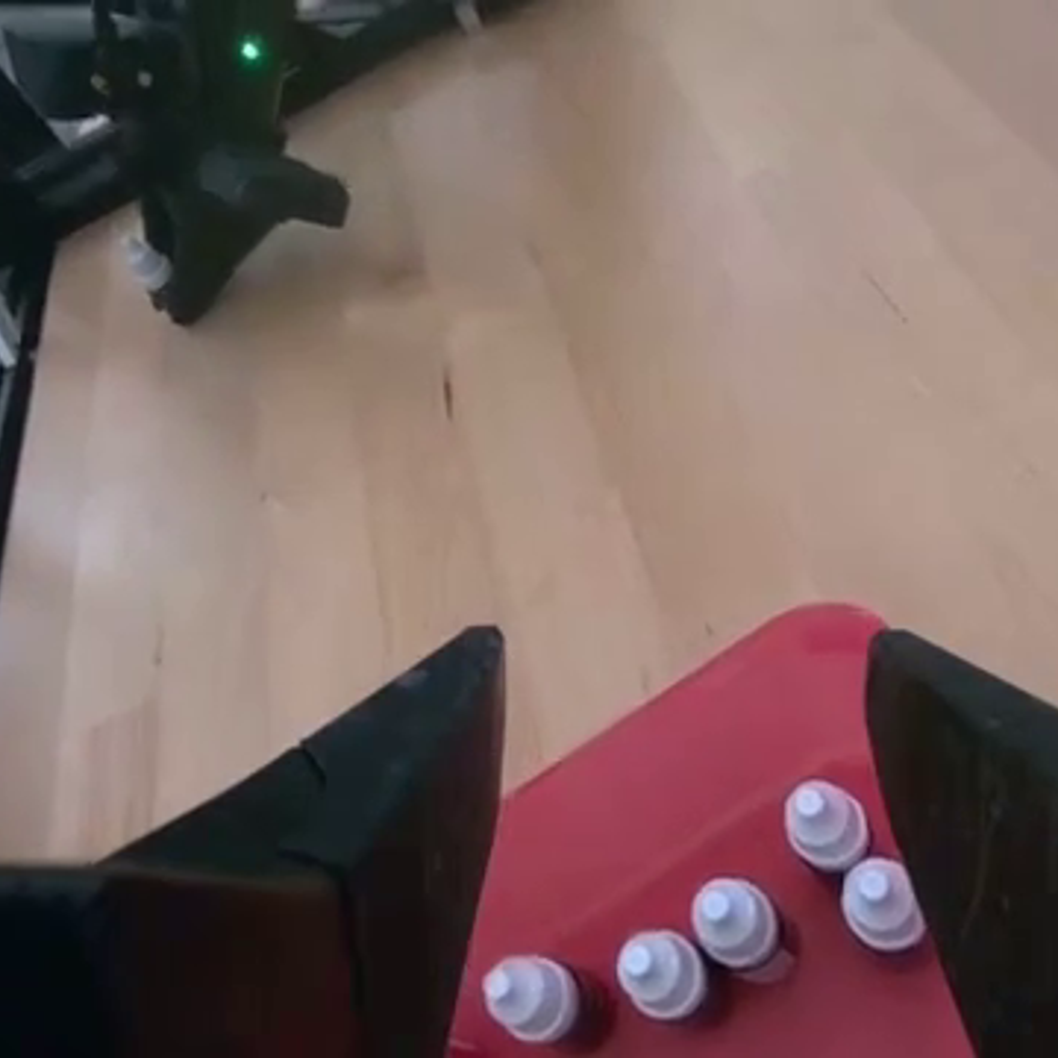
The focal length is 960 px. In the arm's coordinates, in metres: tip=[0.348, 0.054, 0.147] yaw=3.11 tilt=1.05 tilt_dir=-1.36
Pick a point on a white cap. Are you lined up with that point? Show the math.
White cap: at (880, 897)
Going straight down, the gripper lands at: (872, 935)
Gap right in the picture ≈ 0.004 m
Gap up in the picture ≈ 0.005 m
Picture right, in the arm's axes = (cos(yaw), sin(yaw)) = (cos(3.11), sin(3.11)) = (-1.000, 0.032)
Picture up, in the arm's axes = (-sin(yaw), cos(yaw)) = (-0.032, -1.000)
Move = gap right · picture right + gap up · picture up = 0.004 · (-1.000, 0.032) + 0.005 · (-0.032, -1.000) = (-0.004, -0.005) m
Goal = tip + move = (0.348, 0.054) + (-0.004, -0.005) = (0.344, 0.049) m
Length of the move = √((-0.004)² + (-0.005)²) = 0.006 m
Lined up (within 0.02 m)? 0.006 < 0.02, so yes
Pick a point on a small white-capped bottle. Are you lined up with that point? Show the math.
Small white-capped bottle: at (736, 915)
Going straight down, the gripper lands at: (872, 935)
Gap right in the picture ≈ -0.027 m
Gap up in the picture ≈ 0.004 m
Picture right, in the arm's axes = (cos(yaw), sin(yaw)) = (cos(3.11), sin(3.11)) = (-1.000, 0.032)
Picture up, in the arm's axes = (-sin(yaw), cos(yaw)) = (-0.032, -1.000)
Move = gap right · picture right + gap up · picture up = -0.027 · (-1.000, 0.032) + 0.004 · (-0.032, -1.000) = (0.027, -0.005) m
Goal = tip + move = (0.348, 0.054) + (0.027, -0.005) = (0.375, 0.049) m
Length of the move = √(0.027² + (-0.005)²) = 0.027 m
Lined up (within 0.02 m)? 0.027 ≥ 0.02, so no
